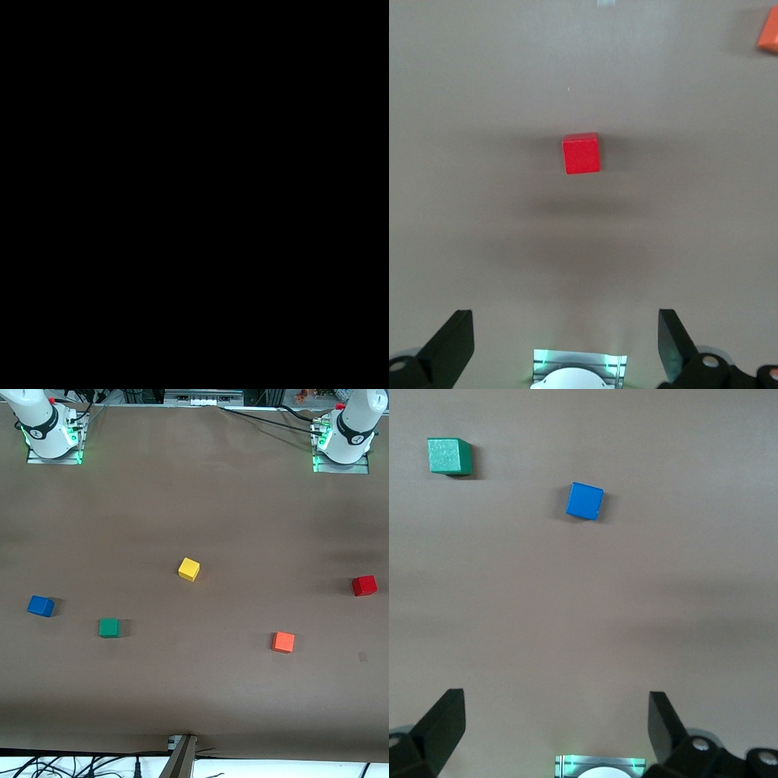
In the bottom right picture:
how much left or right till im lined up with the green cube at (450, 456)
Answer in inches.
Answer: 7.3 inches left, roughly.
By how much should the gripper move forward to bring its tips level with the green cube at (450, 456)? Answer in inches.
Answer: 13.3 inches along the approach axis.
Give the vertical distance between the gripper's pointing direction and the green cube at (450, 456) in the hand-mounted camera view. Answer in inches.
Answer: Move 8.6 inches up.
